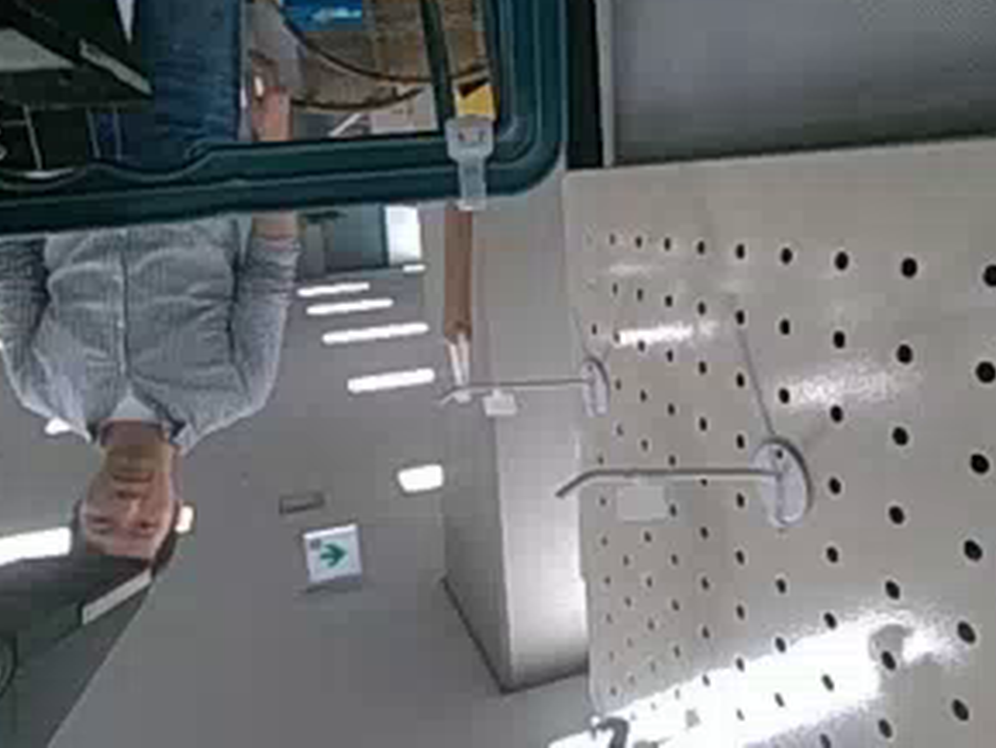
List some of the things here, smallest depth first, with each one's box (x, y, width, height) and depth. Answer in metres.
1. metal pegboard hook: [555, 438, 258, 93]; 0.312 m
2. metal pegboard hook: [438, 358, 172, 59]; 0.476 m
3. green exit sign: [303, 524, 59, 65]; 2.877 m

